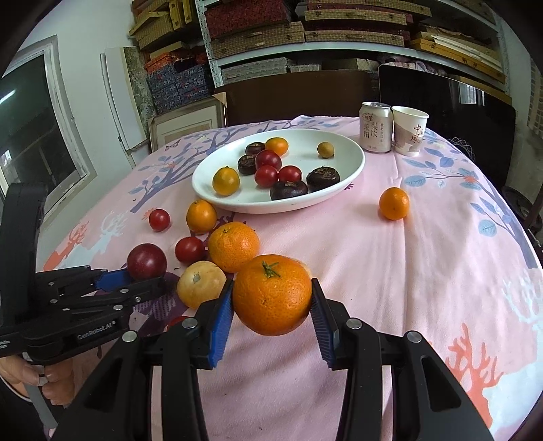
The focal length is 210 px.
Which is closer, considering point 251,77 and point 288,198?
point 288,198

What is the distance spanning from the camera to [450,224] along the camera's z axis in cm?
17.6

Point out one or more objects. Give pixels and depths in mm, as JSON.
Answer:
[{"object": "large mandarin", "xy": [271, 293], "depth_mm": 98}, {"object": "small orange", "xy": [394, 203], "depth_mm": 194}]

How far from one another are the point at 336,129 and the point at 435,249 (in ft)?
1.23

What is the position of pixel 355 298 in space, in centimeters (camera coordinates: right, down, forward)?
(6.7, 5.4, 15.4)

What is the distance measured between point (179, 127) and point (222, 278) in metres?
1.36

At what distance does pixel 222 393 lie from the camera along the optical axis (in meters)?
0.11

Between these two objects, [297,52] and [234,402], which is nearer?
[234,402]

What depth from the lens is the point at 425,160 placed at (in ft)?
0.94

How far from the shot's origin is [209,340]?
70 mm

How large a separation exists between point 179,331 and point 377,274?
0.16 metres

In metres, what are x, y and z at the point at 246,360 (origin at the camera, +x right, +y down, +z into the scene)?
(-0.019, 0.094, 0.132)

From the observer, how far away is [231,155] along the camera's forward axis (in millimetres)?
368

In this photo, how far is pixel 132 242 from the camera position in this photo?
10.09 inches

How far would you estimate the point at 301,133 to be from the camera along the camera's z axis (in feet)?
1.23

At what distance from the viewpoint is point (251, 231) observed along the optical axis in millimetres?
186

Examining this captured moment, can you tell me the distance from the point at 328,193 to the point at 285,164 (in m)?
0.15

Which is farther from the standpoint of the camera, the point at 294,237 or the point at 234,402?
the point at 294,237
